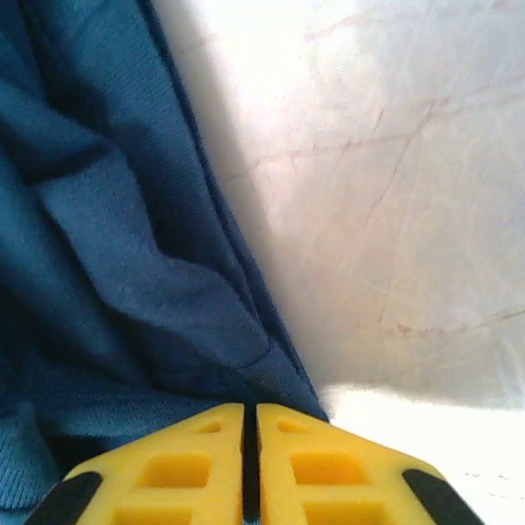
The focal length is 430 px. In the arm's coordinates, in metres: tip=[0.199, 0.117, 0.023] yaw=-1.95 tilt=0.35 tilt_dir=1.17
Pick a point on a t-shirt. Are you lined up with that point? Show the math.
T-shirt: pixel (62, 219)
Where the gripper would land: (259, 405)
Gap right in the image ≈ -0.040 m
Gap up in the image ≈ 0.042 m
Image right, in the arm's axes = (cos(yaw), sin(yaw)) = (cos(-1.95), sin(-1.95)) = (-0.370, -0.929)
Image up, in the arm's axes = (-sin(yaw), cos(yaw)) = (0.929, -0.370)
Move = gap right · image right + gap up · image up = -0.040 · (-0.370, -0.929) + 0.042 · (0.929, -0.370) = (0.054, 0.022) m
Target = tip + move = (0.199, 0.117) + (0.054, 0.022) = (0.253, 0.139) m
Length of the move = √(0.054² + 0.022²) = 0.058 m
Lined up (within 0.02 m)? 0.058 ≥ 0.02, so no
